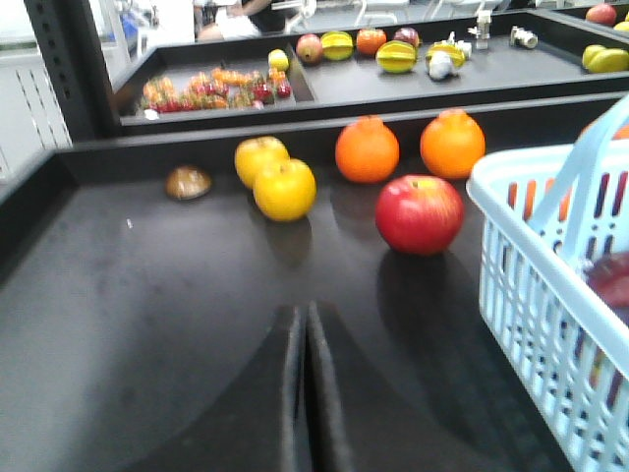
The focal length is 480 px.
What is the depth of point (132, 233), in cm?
65.0
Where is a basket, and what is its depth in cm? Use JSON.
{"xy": [553, 204], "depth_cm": 30.3}
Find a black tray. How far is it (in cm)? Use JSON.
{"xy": [352, 88], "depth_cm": 121.4}
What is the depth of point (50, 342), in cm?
47.0
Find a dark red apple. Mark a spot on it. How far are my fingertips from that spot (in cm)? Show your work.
Where the fingertips would meet: at (306, 336), depth ≈ 12.0 cm
Dark red apple: at (309, 48), depth ≈ 142.0 cm
Forward = object depth − fingertip depth = 142.0 − 12.0 = 130.0 cm
Right of the fingertips ≈ 1.1 cm
Down from the fingertips ≈ -52.3 cm
Total distance = √(forward² + right² + down²) = √(130.0² + 1.1² + (-52.3)²) = 140.1 cm
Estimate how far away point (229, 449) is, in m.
0.061
